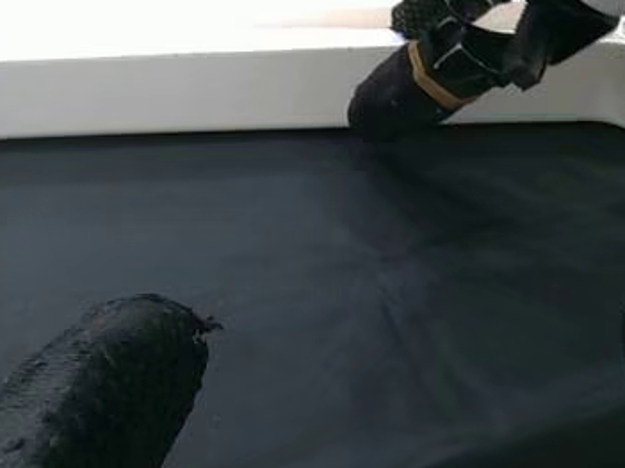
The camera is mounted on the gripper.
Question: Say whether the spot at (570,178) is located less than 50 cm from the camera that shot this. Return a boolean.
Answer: true

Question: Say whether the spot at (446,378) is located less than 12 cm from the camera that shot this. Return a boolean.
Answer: false

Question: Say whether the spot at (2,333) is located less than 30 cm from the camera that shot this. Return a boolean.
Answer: true

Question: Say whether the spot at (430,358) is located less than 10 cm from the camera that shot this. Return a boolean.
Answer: false

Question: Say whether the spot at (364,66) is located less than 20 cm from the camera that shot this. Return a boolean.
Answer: false

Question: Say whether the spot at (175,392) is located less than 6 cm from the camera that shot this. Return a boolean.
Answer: false

